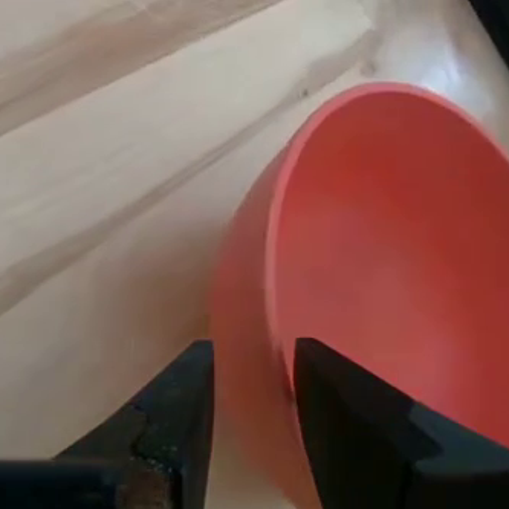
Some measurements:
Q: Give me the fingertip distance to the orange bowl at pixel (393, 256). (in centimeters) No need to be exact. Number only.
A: 11
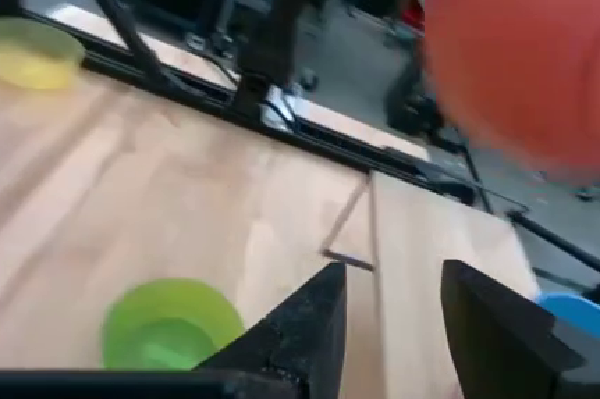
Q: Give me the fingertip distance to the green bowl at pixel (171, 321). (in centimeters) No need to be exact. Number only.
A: 38
